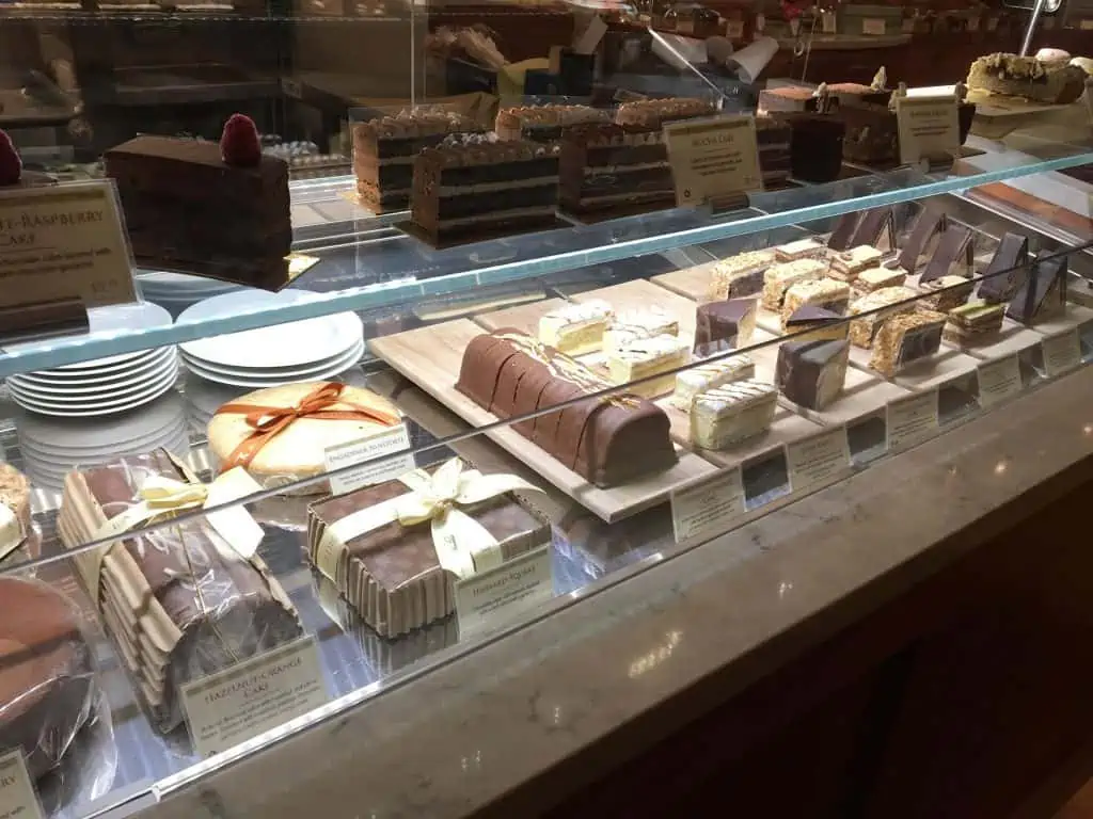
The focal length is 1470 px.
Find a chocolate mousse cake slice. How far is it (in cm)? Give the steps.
Pixel: (207, 206)
Edges: (104, 157), (289, 242)
Span in pixels = √((289 - 104)² + (242 - 157)²) = 204 px
Real span ≈ 13.4 cm
Depth = focal length × real span / span in pixels = 1470 × 13.4 / 204 = 96.6 cm
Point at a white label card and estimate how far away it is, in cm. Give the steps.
Pixel: (254, 695)
Edges: (189, 727), (320, 664)
Span in pixels = √((320 - 189)² + (727 - 664)²) = 145 px
Real span ≈ 8.9 cm
Depth = focal length × real span / span in pixels = 1470 × 8.9 / 145 = 90.2 cm
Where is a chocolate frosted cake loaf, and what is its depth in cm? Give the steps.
Pixel: (170, 588)
Edges: (80, 471), (231, 664)
Span in pixels = √((231 - 80)² + (664 - 471)²) = 245 px
Real span ≈ 15.8 cm
Depth = focal length × real span / span in pixels = 1470 × 15.8 / 245 = 94.8 cm
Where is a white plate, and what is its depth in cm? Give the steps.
Pixel: (272, 336)
Edges: (178, 321), (362, 334)
Span in pixels = √((362 - 178)² + (334 - 321)²) = 184 px
Real span ≈ 15.4 cm
Depth = focal length × real span / span in pixels = 1470 × 15.4 / 184 = 123.0 cm
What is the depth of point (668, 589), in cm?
105.2
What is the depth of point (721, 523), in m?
1.130
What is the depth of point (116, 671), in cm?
95.5
